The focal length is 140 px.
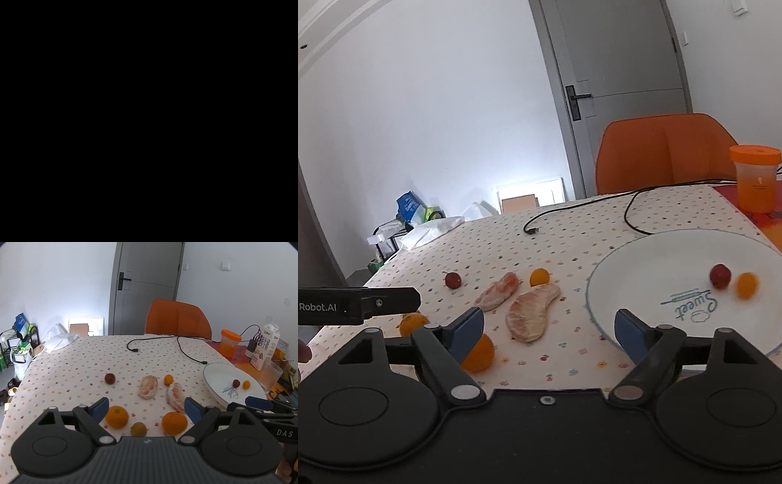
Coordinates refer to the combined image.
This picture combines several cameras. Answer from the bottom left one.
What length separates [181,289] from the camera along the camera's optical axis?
158.4 centimetres

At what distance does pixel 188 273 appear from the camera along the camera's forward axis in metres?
1.39

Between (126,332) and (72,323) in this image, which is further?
(126,332)

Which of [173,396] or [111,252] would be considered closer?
[173,396]

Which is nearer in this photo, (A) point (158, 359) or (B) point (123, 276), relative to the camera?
(A) point (158, 359)

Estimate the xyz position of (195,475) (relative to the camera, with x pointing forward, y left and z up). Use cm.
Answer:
(3.6, -1.7, -4.0)

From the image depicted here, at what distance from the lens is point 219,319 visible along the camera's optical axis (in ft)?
3.60

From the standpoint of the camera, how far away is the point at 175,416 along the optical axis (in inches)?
8.31

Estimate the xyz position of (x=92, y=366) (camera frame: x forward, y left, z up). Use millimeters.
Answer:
(354, 147, -3)

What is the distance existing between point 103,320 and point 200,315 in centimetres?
121.4

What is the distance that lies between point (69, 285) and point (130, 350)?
58.40 inches

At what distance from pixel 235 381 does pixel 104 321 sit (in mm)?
1651

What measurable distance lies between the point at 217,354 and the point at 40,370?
2.128 ft

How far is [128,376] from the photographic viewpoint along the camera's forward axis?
0.34 meters

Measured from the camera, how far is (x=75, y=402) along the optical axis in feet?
0.80

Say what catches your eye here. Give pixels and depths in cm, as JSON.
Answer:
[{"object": "white plate", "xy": [214, 376], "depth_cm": 36.2}, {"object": "small orange fruit", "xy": [246, 384], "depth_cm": 32.7}, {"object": "small yellowish fruit", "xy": [138, 429], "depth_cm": 19.7}, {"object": "counter", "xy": [74, 376], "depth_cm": 30.9}, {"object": "dark red fruit", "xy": [110, 378], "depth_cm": 30.1}]

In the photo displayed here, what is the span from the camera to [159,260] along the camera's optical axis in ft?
4.55

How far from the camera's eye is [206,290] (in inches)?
46.25
